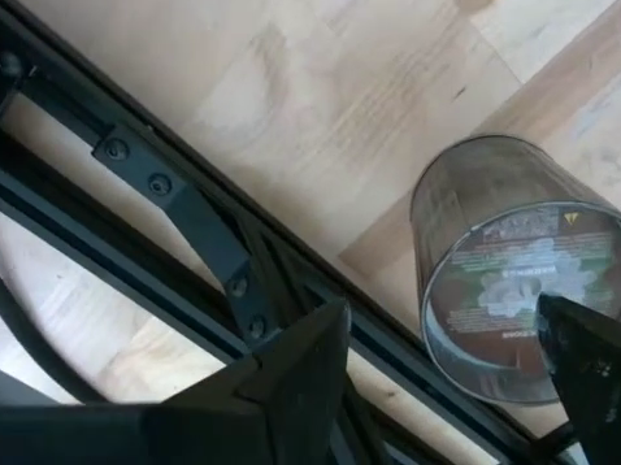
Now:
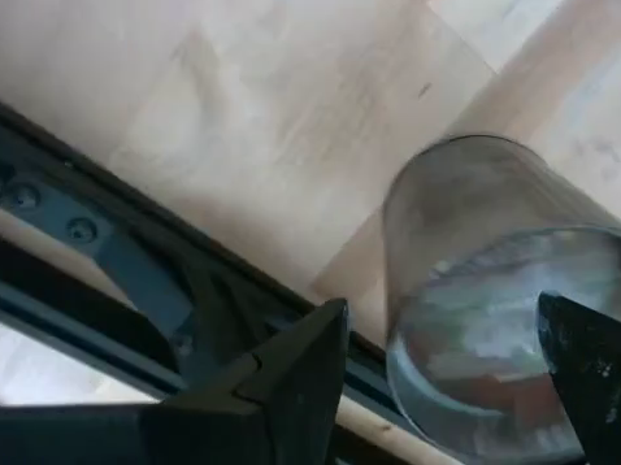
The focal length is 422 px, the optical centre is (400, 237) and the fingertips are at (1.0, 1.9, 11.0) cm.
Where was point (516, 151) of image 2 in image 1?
[533, 150]
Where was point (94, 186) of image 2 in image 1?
[170, 149]
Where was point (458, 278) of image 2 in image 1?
[480, 246]
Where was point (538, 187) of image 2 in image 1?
[552, 177]
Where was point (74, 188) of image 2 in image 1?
[157, 148]
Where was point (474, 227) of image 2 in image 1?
[496, 204]
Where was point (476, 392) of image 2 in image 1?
[484, 346]
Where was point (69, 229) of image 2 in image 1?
[150, 182]
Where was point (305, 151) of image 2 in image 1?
[351, 136]
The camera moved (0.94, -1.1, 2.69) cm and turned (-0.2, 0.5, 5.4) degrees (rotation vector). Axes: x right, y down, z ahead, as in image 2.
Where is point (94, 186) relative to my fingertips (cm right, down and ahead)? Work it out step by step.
In image 1: (170, 149)
Lens distortion: small
With the camera's turn undone = (170, 149) rotated by (0.2, -0.5, -5.4) degrees = (158, 169)
Disparity in x = 158 - 94 = 64 px
Pixels from centre = 158 - 400 = -242 px
Depth = (focal length × move right - pixels from centre × move ahead) / disparity = (422 × 0.94 - (-242) × 2.69) / 64 = (396.68 - (-650.98)) / 64 = 1047.66 / 64 = 16.4 cm
Right of the camera ≈ -12.1 cm
Down from the camera ≈ -2.0 cm
From the fingertips = (right, down, depth) - fingertips = (-12.1, -2.0, 16.4) - (1.0, 1.9, 11.0) = (-13.1, -3.9, 5.4) cm
Between the fingers? no
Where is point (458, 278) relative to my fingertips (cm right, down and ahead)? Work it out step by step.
In image 1: (480, 246)
Lens distortion: small
With the camera's turn undone = (480, 246) rotated by (0.2, -0.5, -5.4) degrees = (477, 237)
Disparity in y = 237 - 278 = -41 px
Pixels from centre = 237 - 237 = 0 px
Depth = (focal length × move down - pixels from centre × move ahead) / disparity = (422 × (-1.1) - 0 × 2.69) / (-41) = (-464.2 - 0) / (-41) = -464.2 / (-41) = 11.3 cm
Right of the camera = (x - centre x) × depth / focal length = (458 - 400) × 11.3 / 422 = 1.6 cm
Down from the camera = (y - centre y) × depth / focal length = (278 - 237) × 11.3 / 422 = 1.1 cm
From the fingertips = (right, down, depth) - fingertips = (1.6, 1.1, 11.3) - (1.0, 1.9, 11.0) = (0.6, -0.8, 0.3) cm
Between the fingers? maybe
